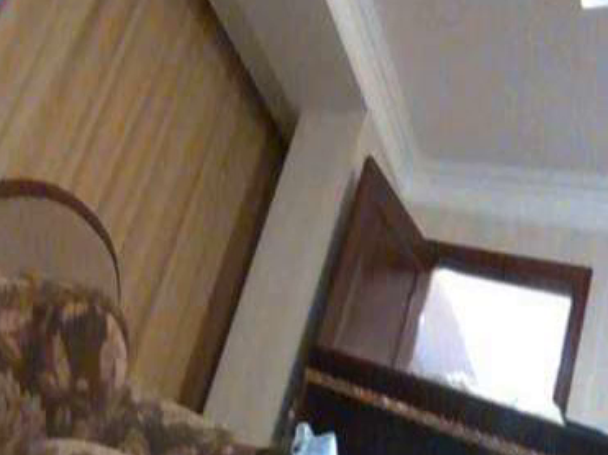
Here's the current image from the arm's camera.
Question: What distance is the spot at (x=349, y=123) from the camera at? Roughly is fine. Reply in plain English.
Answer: Along the camera's viewing axis, the spot at (x=349, y=123) is 3.2 m out.

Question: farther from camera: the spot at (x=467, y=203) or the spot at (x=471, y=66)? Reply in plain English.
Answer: Between the spot at (x=467, y=203) and the spot at (x=471, y=66), the object deeper in the scene is the spot at (x=467, y=203).

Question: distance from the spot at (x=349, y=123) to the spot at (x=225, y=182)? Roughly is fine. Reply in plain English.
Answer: The spot at (x=349, y=123) and the spot at (x=225, y=182) sit about 0.9 m from each other.

